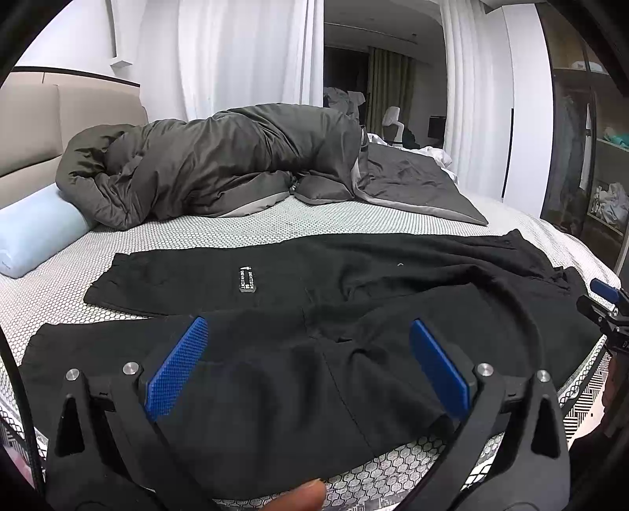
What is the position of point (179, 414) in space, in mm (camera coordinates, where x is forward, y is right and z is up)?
(165, -117, -146)

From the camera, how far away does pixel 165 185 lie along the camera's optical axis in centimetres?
60.3

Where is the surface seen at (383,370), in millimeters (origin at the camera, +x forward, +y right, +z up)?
(237, 83, -126)

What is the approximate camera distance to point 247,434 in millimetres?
160

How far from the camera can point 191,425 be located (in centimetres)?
15.8

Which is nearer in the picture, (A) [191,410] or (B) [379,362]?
(A) [191,410]

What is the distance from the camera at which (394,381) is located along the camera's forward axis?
21.7cm

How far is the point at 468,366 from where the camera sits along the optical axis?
0.222ft

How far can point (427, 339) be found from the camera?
0.091 meters

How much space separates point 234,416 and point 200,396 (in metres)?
0.042

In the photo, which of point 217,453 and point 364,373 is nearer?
point 217,453

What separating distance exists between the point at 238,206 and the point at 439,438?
2.352 ft

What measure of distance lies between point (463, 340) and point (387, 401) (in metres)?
0.151

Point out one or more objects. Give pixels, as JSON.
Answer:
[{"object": "bed", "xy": [275, 224]}, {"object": "grey duvet", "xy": [220, 165]}, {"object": "pale blue bolster pillow", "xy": [35, 236]}, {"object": "small white label", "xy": [248, 280]}]

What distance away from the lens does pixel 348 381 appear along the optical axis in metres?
0.223

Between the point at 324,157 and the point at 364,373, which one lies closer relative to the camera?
the point at 364,373

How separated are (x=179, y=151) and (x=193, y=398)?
0.698 meters

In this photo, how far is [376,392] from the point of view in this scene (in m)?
0.207
